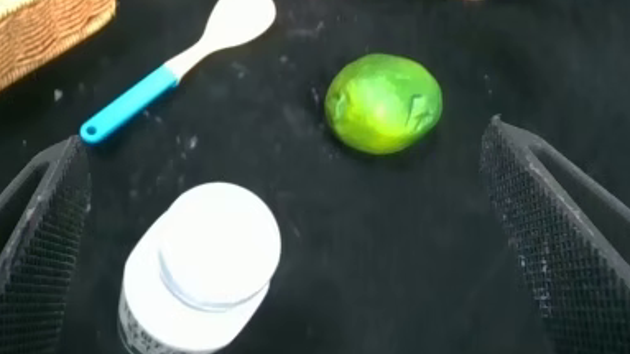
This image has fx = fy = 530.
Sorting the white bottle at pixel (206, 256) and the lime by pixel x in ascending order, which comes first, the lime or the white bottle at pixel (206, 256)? the white bottle
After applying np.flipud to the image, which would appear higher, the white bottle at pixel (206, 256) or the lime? the white bottle
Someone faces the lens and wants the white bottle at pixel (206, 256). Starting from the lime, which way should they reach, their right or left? right
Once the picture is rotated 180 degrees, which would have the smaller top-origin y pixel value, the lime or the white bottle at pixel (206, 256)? the white bottle
